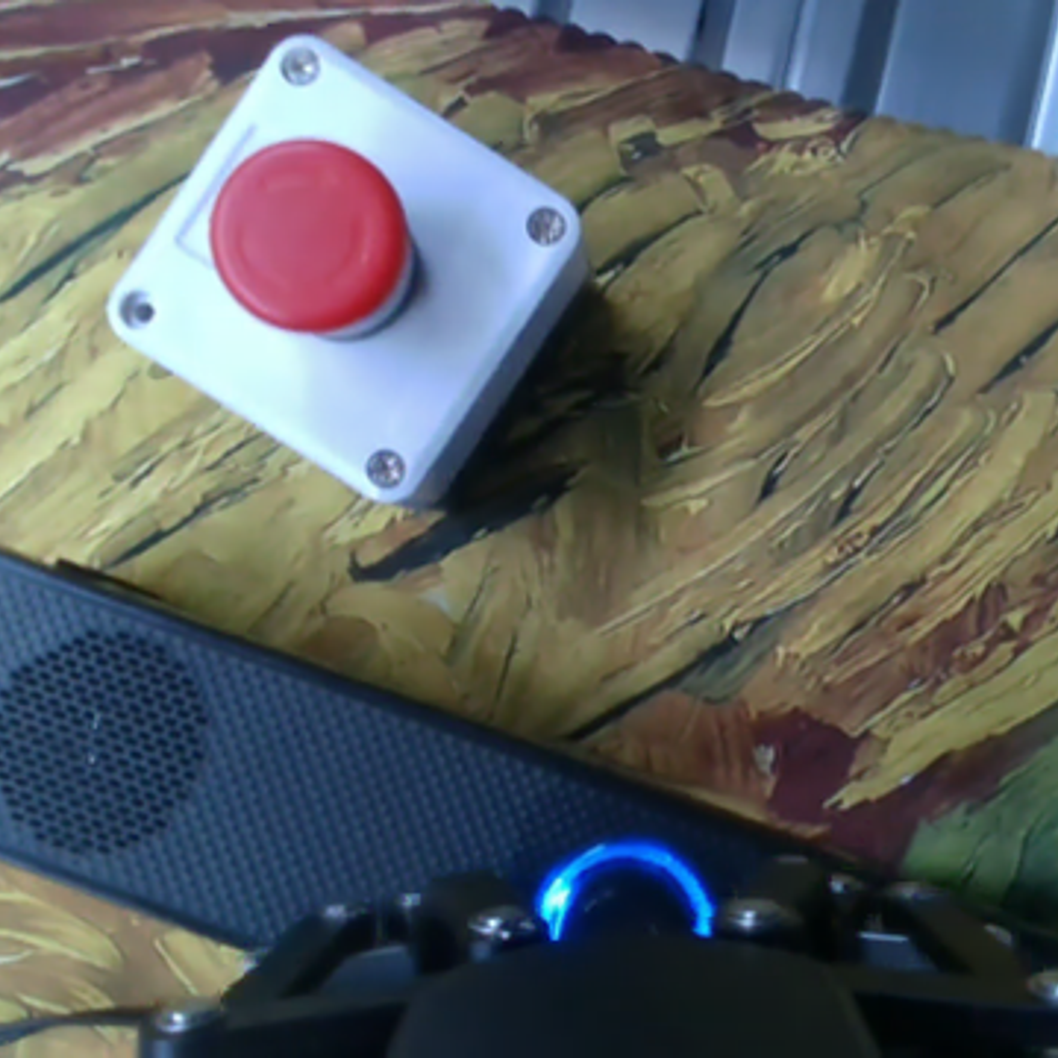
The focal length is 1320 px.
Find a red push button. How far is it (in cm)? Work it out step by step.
Pixel: (312, 251)
Edges: (210, 238), (409, 238)
Span in pixels = 409 - 210 = 199 px
Real span ~ 3.4 cm
Distance from the camera = focal length * real span / span in pixels = 1320 * 3.4 / 199 = 22.6 cm
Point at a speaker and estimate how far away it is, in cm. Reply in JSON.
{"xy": [136, 753], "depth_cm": 27.0}
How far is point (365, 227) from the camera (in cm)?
22.9
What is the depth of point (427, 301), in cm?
25.8
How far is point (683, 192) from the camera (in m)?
0.325
